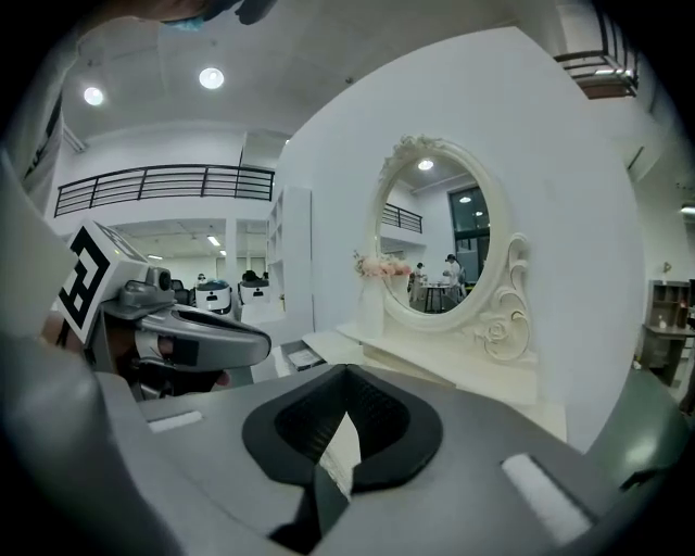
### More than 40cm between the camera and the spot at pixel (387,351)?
Yes.

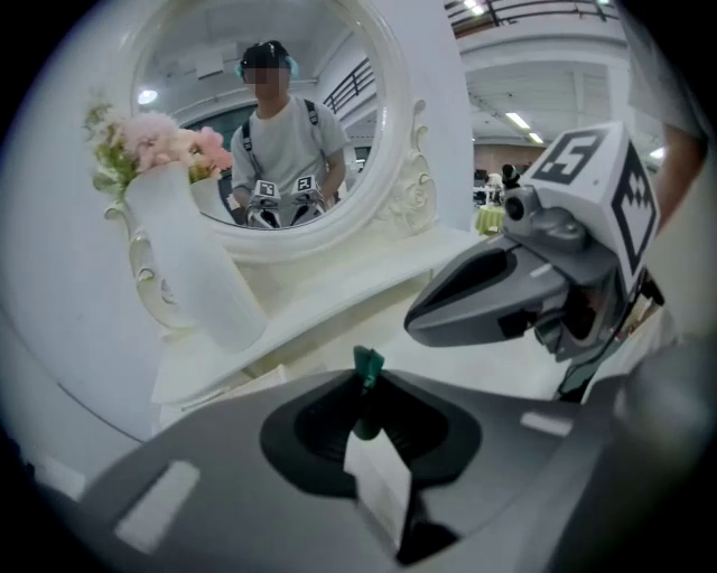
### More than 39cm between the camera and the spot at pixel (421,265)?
No.

